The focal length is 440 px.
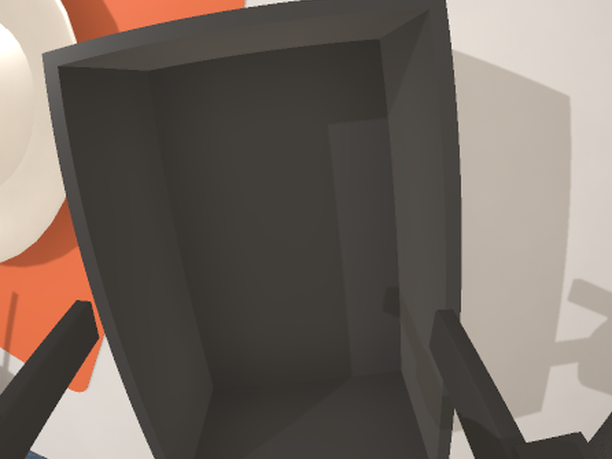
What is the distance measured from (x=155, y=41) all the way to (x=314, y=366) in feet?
0.63

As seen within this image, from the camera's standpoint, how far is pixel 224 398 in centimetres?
24.1

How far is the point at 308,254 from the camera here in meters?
0.22

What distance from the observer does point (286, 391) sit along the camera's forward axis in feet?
0.80

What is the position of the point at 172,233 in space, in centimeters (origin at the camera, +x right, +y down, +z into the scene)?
(-6.7, 0.2, 21.4)

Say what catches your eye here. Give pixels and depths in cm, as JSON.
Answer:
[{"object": "bin", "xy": [273, 239], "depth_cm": 22.1}]

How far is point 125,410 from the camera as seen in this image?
0.26m

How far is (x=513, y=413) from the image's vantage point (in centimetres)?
26.7

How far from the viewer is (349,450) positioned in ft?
0.63

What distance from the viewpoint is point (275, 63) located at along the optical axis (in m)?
0.19

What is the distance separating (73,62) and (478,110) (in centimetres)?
18.1

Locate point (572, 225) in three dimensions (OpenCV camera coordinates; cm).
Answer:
(15.4, 0.0, 22.4)

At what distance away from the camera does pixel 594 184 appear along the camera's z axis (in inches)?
8.51
